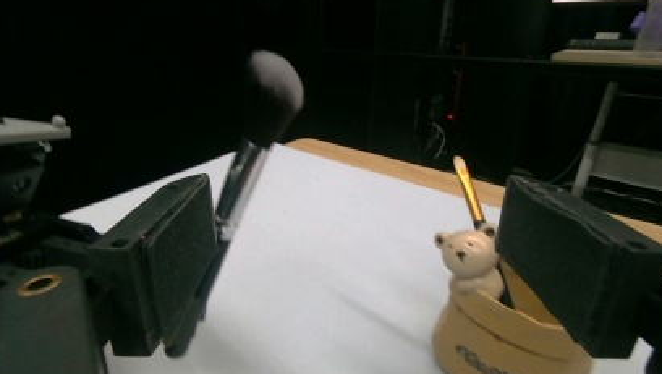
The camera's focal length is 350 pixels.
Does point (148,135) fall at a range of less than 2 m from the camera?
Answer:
yes
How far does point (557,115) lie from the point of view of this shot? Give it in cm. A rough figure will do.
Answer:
Its depth is about 167 cm.
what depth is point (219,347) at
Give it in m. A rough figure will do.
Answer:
Estimated at 0.25 m.
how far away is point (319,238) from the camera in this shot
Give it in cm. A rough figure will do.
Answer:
Approximately 36 cm.
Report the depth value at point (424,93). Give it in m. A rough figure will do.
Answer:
Roughly 1.80 m from the viewpoint.
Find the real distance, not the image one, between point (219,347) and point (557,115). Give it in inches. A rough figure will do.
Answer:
roughly 74 in
